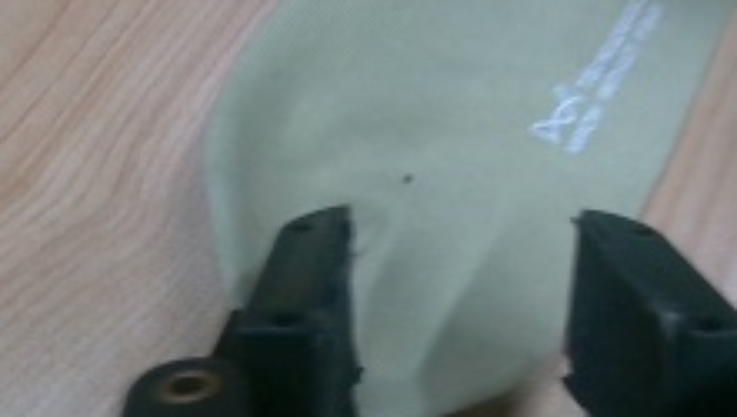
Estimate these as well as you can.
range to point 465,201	13.5 centimetres
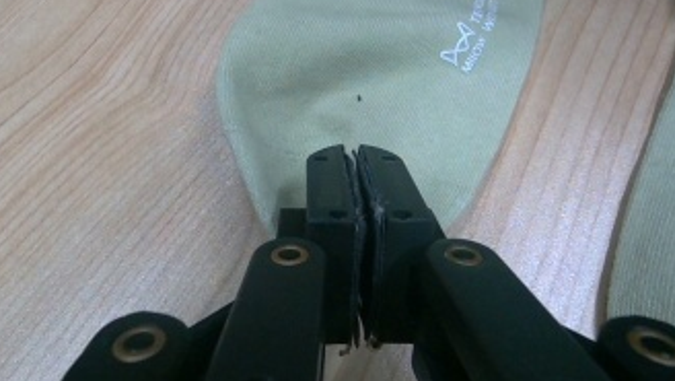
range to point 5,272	10.5 centimetres
